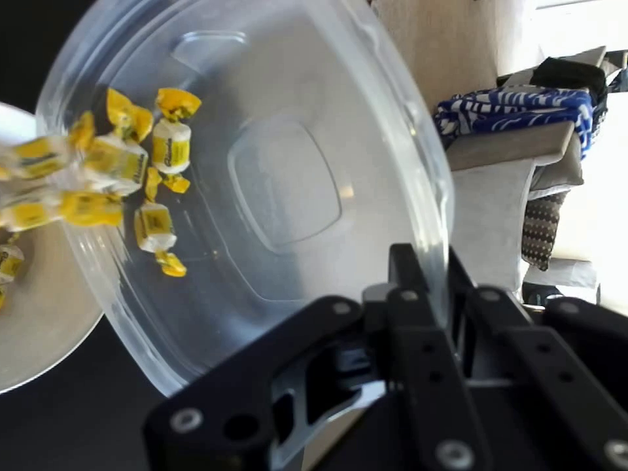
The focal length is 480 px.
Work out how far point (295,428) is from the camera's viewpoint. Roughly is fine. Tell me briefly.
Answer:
The z-distance from the camera to point (295,428) is 11cm.
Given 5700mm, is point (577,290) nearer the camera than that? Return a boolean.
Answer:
true
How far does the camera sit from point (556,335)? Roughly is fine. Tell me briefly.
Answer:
The distance between the lens and point (556,335) is 10cm.
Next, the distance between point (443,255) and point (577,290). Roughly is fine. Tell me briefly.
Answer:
Point (443,255) and point (577,290) are 294cm apart.
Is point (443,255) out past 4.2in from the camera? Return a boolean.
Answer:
true
